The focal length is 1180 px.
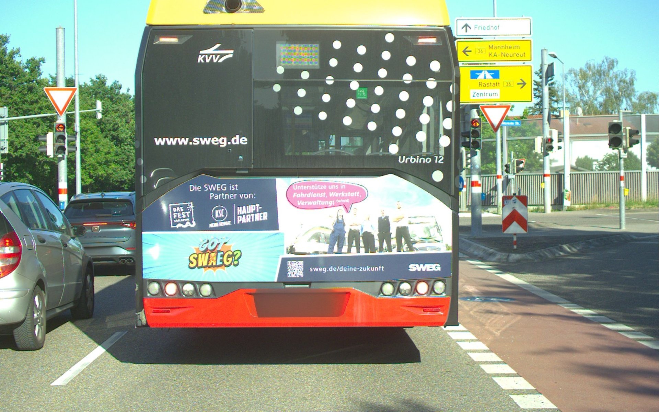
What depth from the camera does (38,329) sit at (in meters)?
10.7

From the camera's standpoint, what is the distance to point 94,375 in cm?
941

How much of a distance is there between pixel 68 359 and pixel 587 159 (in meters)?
57.8

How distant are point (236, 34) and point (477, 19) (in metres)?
22.4

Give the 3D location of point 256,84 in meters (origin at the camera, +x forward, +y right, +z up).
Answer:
(9.05, -0.54, 0.90)

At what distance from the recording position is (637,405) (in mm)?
8219

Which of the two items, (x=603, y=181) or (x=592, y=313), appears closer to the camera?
(x=592, y=313)

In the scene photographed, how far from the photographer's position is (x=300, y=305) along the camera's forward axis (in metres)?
9.23

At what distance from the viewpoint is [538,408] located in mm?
8070

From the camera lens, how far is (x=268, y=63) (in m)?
9.02

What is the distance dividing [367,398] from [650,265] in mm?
14269

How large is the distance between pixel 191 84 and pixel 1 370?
117 inches

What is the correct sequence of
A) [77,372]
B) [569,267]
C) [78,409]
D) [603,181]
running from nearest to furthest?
[78,409] → [77,372] → [569,267] → [603,181]

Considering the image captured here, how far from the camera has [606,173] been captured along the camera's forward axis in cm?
6517

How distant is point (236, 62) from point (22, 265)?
10.0 feet

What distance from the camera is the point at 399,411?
26.1ft

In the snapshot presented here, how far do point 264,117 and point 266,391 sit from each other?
6.82 feet

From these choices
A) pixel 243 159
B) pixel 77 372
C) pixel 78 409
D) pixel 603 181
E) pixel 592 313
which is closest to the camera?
pixel 78 409

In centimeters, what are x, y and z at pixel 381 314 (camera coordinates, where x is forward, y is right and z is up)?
(910, 42, -86)

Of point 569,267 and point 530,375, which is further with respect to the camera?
point 569,267

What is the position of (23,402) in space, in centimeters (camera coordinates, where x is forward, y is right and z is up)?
(837, -217, -142)

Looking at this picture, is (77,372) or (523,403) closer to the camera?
(523,403)

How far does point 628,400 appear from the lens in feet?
27.5
